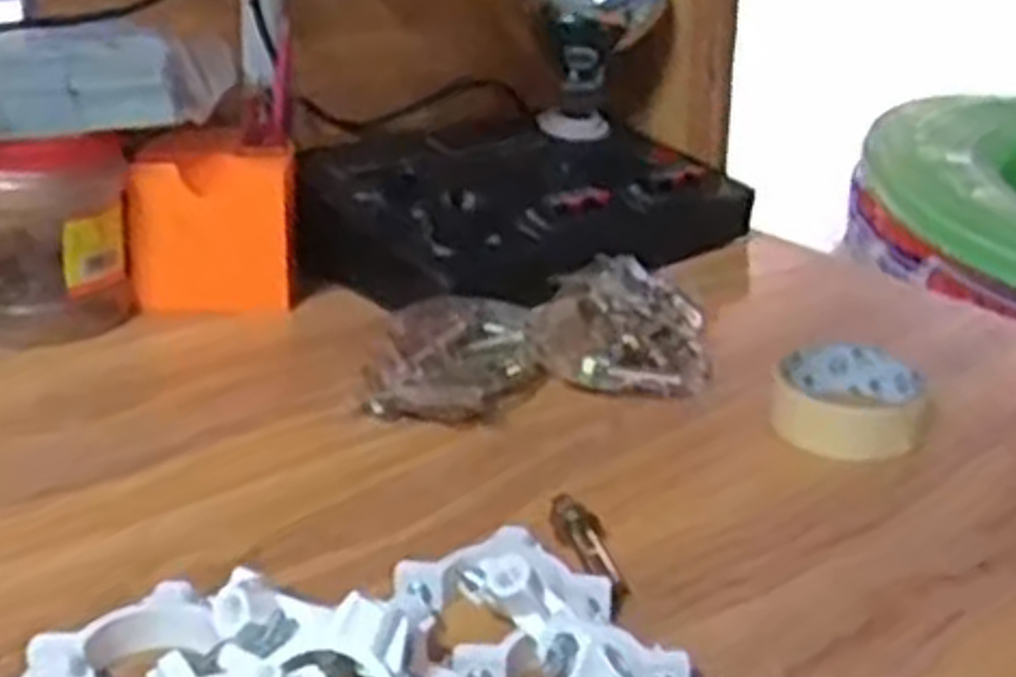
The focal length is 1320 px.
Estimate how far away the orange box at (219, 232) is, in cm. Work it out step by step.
Opposite edges: (209, 130), (209, 313)
Physical span ≈ 11.6 cm
Span in the image = 313 - 130 = 183 px
Distance from the camera = focal length × physical span / span in the image = 1320 × 11.6 / 183 = 83.7 cm
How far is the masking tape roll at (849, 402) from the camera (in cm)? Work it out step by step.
Opposite edges: (771, 403), (928, 402)
Physical span ≈ 8.6 cm
Span in the image = √((928 - 771)² + (403 - 402)²) = 157 px
Distance from the camera = focal length × physical span / span in the image = 1320 × 8.6 / 157 = 72.3 cm
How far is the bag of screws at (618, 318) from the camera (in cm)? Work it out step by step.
Opposite edges: (529, 326), (705, 326)
Physical span ≈ 10.5 cm
Span in the image = 705 - 529 = 176 px
Distance from the camera = focal length × physical span / span in the image = 1320 × 10.5 / 176 = 78.8 cm
